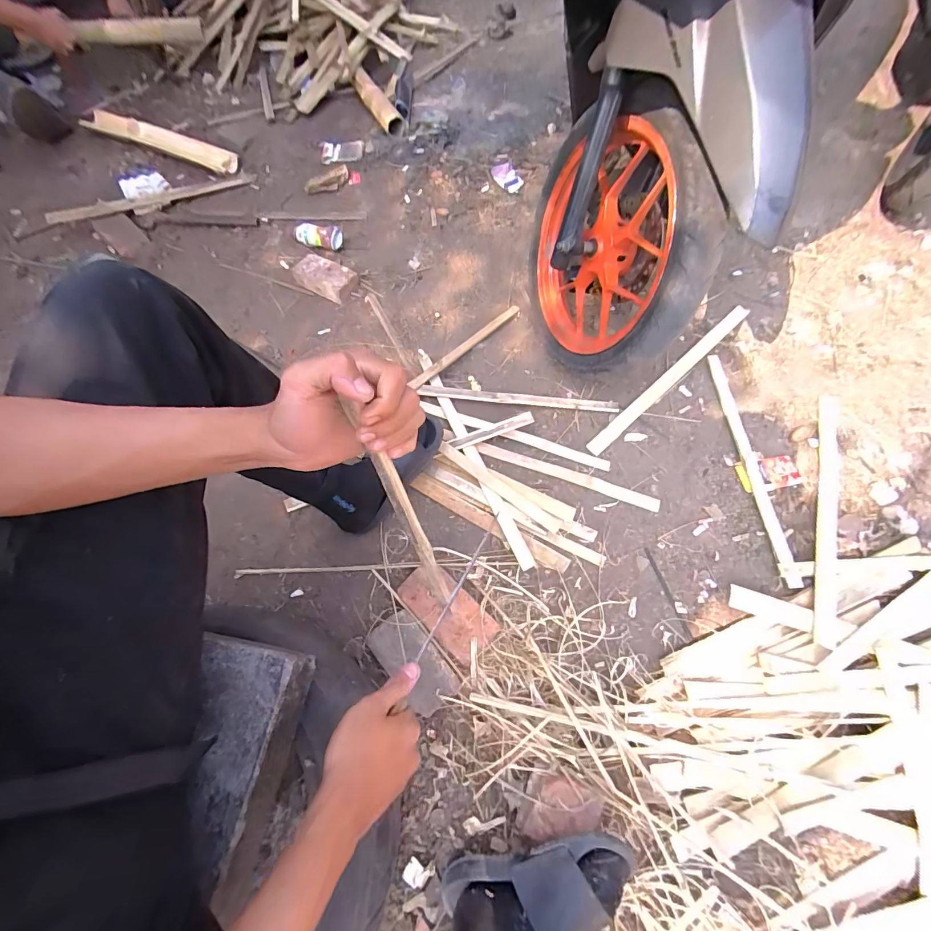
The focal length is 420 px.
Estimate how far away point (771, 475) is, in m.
0.828
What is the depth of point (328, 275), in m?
1.042
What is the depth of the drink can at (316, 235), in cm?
111.5
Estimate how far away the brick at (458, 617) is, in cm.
71.9
